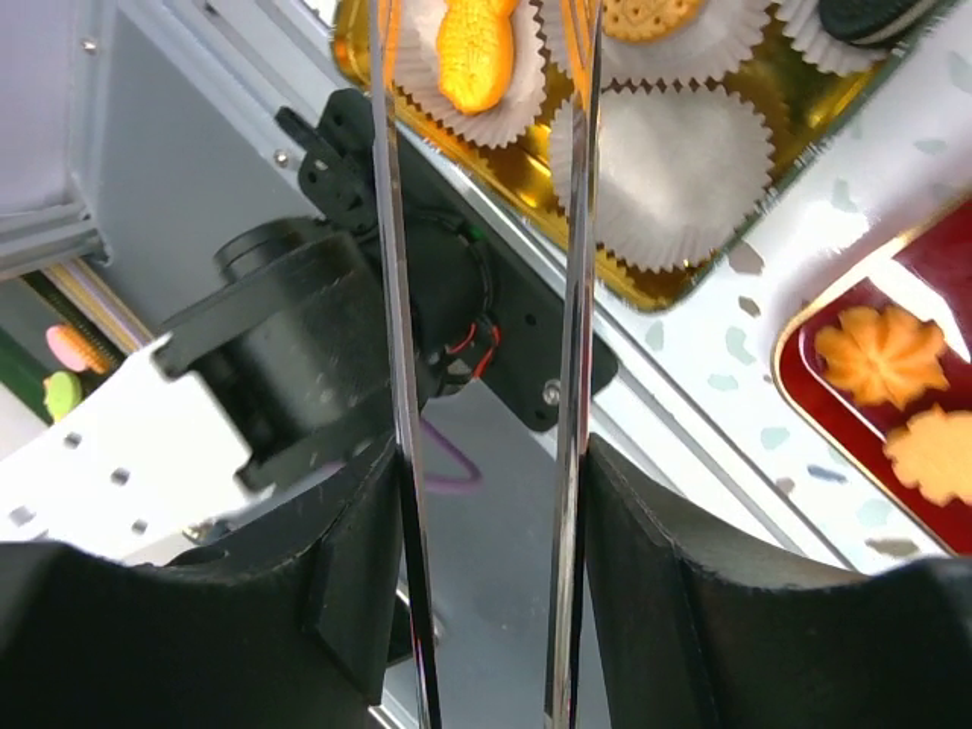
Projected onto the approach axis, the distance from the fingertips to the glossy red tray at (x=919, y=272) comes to 82 millimetres.
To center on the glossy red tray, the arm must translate right.
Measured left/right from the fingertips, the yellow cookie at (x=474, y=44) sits 8 millimetres to the left.
